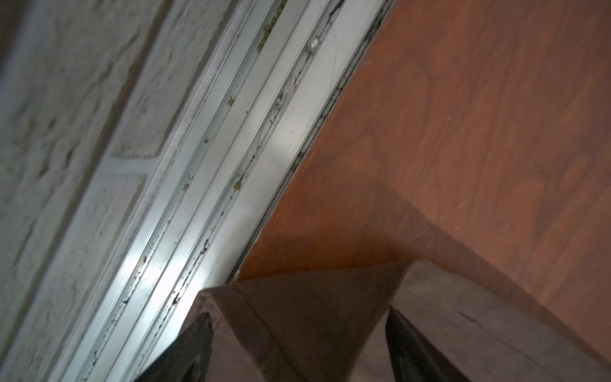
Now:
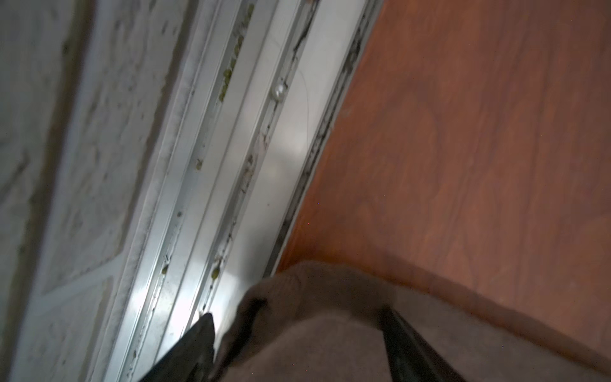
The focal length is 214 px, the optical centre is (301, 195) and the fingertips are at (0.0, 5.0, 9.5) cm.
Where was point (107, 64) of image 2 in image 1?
out of view
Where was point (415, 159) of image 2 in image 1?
[410, 108]
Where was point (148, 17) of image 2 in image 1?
out of view
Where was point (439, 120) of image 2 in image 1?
[431, 82]
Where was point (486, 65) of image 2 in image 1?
[470, 48]
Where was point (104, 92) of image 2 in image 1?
[188, 6]
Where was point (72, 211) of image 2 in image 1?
[144, 95]
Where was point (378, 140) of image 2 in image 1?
[385, 88]
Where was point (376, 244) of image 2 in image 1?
[372, 168]
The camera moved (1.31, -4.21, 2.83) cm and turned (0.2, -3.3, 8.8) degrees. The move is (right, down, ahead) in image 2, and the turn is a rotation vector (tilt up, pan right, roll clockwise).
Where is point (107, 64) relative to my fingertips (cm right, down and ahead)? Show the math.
Match in image 1: out of view, so can't triangulate
Estimated depth ≈ 8.1 cm
Right of the camera ≈ -7.3 cm
Down from the camera ≈ -4.6 cm
Offset = (right, down, depth) - fingertips = (-7.3, -4.6, 8.1) - (0.0, 5.0, 9.5) = (-7.3, -9.6, -1.4) cm
Between the fingers? no
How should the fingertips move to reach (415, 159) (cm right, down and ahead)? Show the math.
Match in image 1: (410, 108)
Lens distortion: small
Corrected for the turn = (410, 108) rotated by (-0.2, 3.3, -8.8) degrees = (411, 89)
Disparity in y = 89 - 159 = -70 px
Pixels from centre = 89 - 195 = -106 px
Depth = (focal length × move down - pixels from centre × move ahead) / disparity = (214 × (-4.21) - (-106) × 2.83) / (-70) = (-900.94 - (-299.98)) / (-70) = -600.96 / (-70) = 8.6 cm
Right of the camera = (x - centre x) × depth / focal length = (415 - 301) × 8.6 / 214 = 4.6 cm
Down from the camera = (y - centre y) × depth / focal length = (159 - 195) × 8.6 / 214 = -1.4 cm
Offset = (right, down, depth) - fingertips = (4.6, -1.4, 8.6) - (0.0, 5.0, 9.5) = (4.6, -6.4, -0.9) cm
Between the fingers? no
